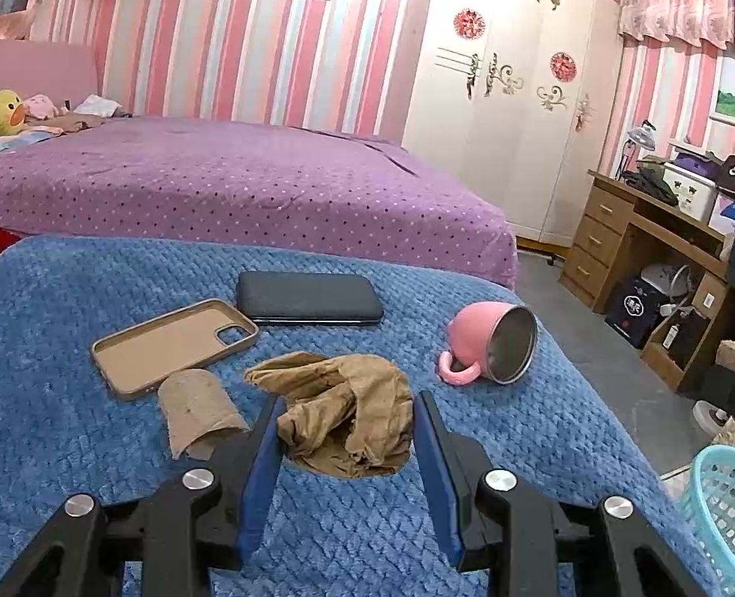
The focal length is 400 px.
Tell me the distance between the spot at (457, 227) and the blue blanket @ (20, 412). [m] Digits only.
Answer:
1.06
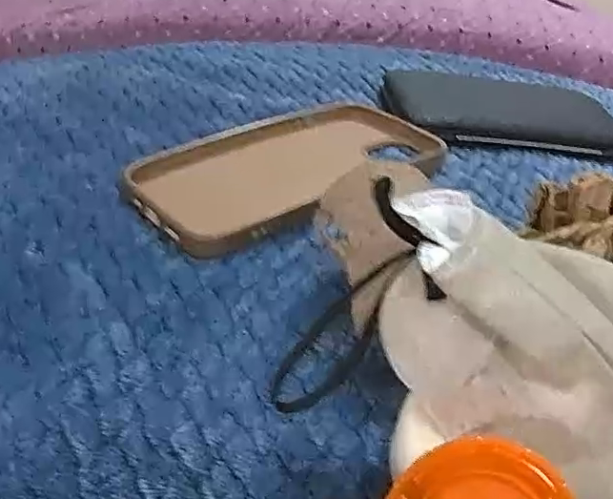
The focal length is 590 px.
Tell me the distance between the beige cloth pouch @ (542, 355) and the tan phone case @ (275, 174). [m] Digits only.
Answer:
0.17
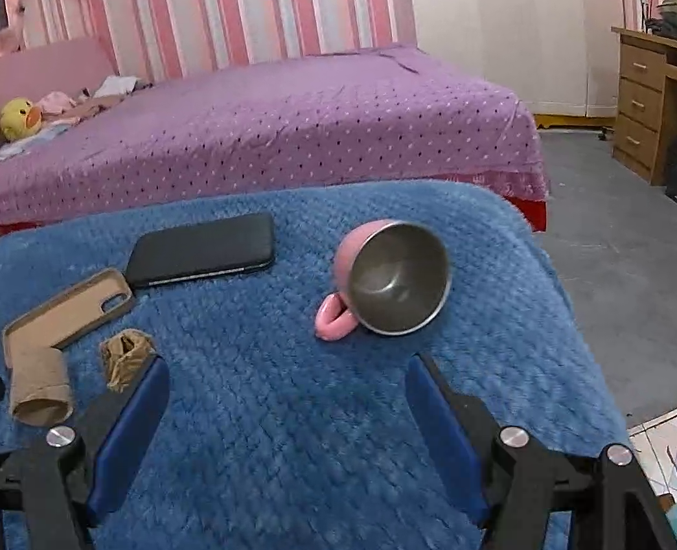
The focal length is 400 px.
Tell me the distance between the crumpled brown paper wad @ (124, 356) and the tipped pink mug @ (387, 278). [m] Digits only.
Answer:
0.20
